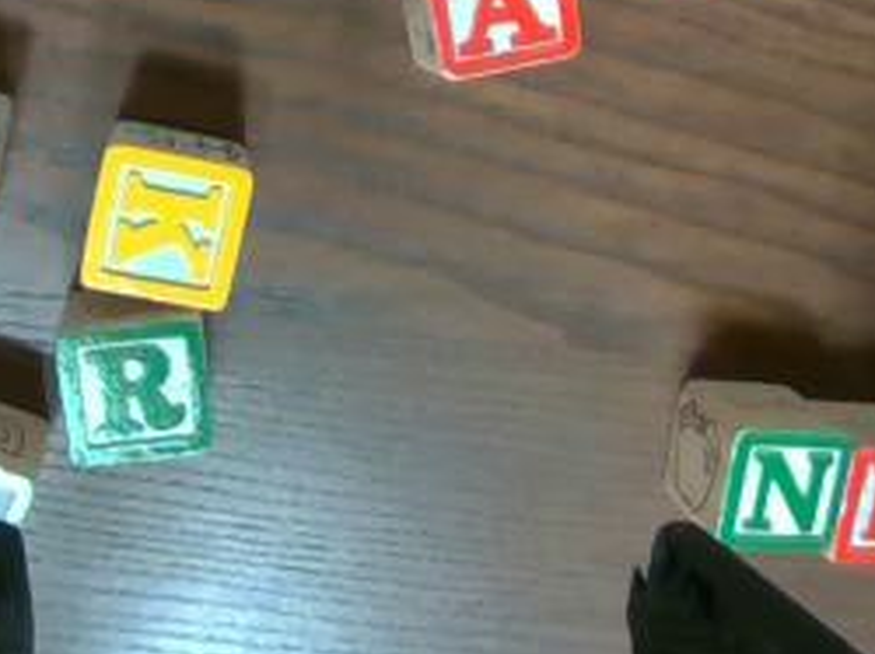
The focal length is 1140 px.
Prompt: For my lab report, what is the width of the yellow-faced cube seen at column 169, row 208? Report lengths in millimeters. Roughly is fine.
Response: 30 mm

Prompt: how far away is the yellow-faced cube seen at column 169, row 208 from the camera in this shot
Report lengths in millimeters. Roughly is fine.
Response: 227 mm

